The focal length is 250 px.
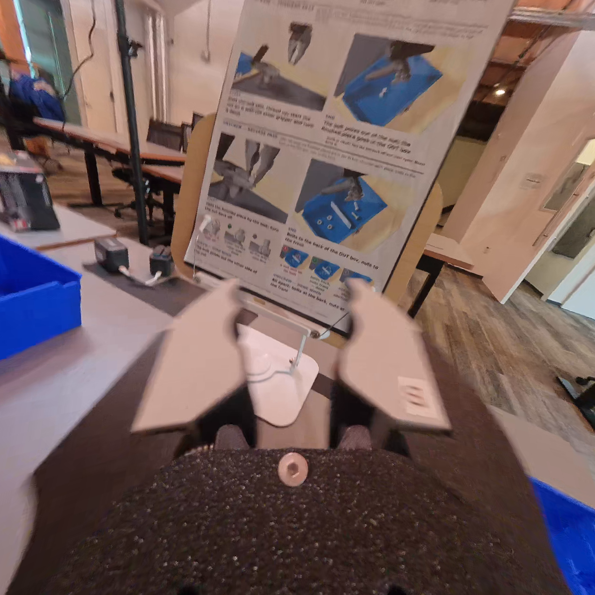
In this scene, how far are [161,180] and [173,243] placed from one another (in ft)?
6.830

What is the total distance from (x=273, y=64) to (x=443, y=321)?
2.616 metres

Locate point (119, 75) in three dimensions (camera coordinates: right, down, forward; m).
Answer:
(-3.117, -3.881, 4.363)

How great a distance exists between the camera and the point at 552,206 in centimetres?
305.3

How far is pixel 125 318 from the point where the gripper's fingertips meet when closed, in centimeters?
47.7

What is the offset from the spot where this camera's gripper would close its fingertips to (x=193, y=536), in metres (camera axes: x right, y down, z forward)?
(-0.016, 0.048, -0.103)

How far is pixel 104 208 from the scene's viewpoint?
280.9 cm

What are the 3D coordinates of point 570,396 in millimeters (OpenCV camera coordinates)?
(2019, 730, 1847)

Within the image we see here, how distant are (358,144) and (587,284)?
514.2 centimetres

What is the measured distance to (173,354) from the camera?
0.080 m

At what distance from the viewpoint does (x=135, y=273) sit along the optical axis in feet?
2.039

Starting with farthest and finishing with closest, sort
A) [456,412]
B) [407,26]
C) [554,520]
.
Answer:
[554,520], [407,26], [456,412]

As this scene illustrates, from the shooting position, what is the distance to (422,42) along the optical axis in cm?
25.5

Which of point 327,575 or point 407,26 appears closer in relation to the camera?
point 327,575

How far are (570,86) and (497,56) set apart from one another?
6.660 feet

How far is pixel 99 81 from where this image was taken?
461.0 centimetres

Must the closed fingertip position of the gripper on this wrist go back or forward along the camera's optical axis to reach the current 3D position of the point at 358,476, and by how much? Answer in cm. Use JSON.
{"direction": "back", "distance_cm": 9.5}

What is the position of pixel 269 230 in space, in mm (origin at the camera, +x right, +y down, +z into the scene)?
(-37, -89, 331)

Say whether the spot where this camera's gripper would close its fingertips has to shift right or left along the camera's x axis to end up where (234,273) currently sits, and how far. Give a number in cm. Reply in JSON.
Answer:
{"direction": "left", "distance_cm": 8.8}

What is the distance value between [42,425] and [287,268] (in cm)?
35.3

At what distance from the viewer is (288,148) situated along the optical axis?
1.006 feet

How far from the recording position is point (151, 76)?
461.8cm

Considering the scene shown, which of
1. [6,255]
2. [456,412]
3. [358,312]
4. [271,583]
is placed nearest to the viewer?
[271,583]

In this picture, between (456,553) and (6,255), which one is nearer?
(456,553)

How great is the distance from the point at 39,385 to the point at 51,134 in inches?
134.72

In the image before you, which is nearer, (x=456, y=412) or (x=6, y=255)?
(x=456, y=412)

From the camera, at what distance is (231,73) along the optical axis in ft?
1.028
